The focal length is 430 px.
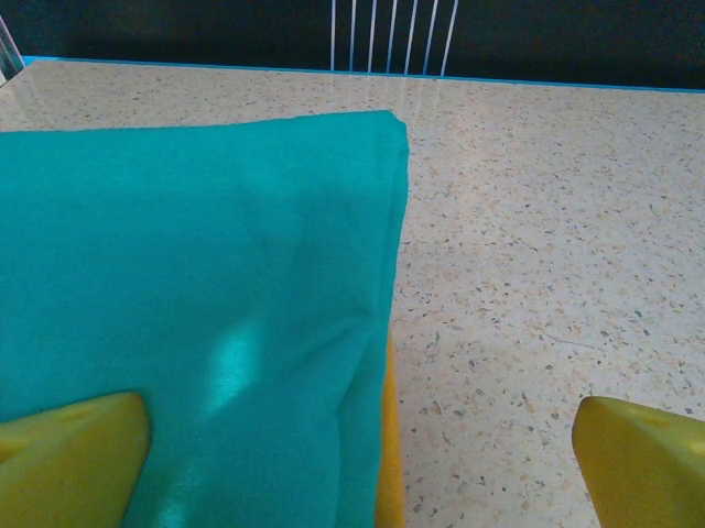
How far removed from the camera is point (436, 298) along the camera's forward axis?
221 mm

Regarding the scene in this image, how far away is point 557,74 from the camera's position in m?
0.433

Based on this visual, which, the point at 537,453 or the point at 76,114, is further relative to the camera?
the point at 76,114

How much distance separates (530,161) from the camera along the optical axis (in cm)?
31.3

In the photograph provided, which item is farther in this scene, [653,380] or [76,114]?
[76,114]

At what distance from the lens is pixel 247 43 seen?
0.407 metres

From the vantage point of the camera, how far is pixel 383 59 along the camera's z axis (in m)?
0.420

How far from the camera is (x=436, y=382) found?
188 mm

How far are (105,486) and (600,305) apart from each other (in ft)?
0.749

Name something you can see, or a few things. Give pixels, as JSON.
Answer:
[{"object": "mustard-yellow t-shirt", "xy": [384, 440]}, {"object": "teal-green t-shirt", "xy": [187, 297]}]

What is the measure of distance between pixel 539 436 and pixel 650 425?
0.361 ft

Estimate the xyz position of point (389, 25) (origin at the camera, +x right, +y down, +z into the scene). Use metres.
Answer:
(0.034, -0.222, 0.397)

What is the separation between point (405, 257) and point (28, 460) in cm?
19.4

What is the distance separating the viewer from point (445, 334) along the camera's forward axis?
0.205 meters

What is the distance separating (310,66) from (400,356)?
337 mm

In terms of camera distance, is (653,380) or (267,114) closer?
(653,380)

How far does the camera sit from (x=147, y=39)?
40.3cm

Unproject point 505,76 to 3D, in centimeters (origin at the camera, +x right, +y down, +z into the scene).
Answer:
(15.6, -19.2, 43.6)
